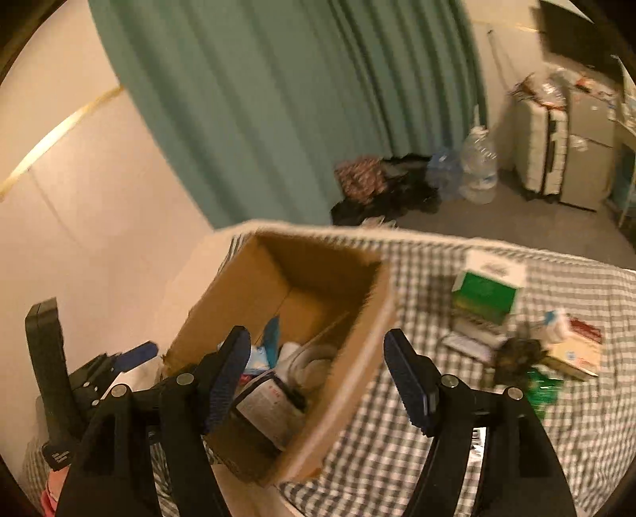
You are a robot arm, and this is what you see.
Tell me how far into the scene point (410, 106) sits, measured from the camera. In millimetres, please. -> Close to 1439 mm.
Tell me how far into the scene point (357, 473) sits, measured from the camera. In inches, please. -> Roughly 8.7 in from the viewpoint.
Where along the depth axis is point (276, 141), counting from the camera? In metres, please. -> 0.900 m, roughly.
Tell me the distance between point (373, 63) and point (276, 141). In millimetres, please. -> roughly 1163 mm
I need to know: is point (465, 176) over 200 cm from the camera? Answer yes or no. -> No
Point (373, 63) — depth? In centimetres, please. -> Roughly 127.2 cm from the viewpoint.
